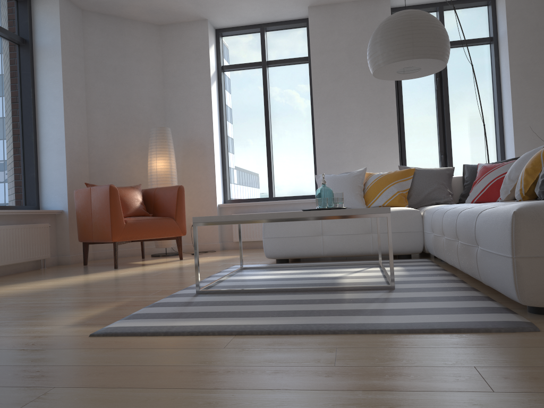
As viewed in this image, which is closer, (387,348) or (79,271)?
(387,348)

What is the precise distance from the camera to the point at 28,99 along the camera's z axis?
17.0 ft

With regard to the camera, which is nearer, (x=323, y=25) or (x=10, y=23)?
(x=10, y=23)

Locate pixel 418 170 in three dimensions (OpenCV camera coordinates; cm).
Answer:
(144, -33, 462)

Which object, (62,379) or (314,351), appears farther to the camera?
(314,351)

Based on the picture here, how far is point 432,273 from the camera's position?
297 cm

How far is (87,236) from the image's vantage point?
4711 mm

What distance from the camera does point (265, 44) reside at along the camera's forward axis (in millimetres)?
6324

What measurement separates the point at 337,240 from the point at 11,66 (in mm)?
3955

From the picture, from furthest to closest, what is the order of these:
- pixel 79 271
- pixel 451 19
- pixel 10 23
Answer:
pixel 451 19 → pixel 10 23 → pixel 79 271

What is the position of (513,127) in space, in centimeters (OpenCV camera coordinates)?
(280, -89, 547)

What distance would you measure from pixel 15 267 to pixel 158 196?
5.02 ft

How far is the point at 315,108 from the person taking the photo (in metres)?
5.86

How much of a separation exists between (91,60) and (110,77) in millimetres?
291

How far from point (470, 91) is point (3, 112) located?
215 inches

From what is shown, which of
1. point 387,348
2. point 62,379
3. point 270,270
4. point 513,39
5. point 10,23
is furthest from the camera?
point 513,39

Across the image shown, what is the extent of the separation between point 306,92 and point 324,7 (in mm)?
1085

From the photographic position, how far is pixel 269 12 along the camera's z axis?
19.7 ft

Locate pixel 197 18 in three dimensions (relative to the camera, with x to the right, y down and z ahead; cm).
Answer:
(-96, -239, 606)

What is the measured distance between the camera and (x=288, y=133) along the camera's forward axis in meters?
6.38

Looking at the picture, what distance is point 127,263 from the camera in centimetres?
489

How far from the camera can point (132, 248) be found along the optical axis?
19.2 ft

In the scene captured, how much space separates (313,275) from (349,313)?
1219 mm
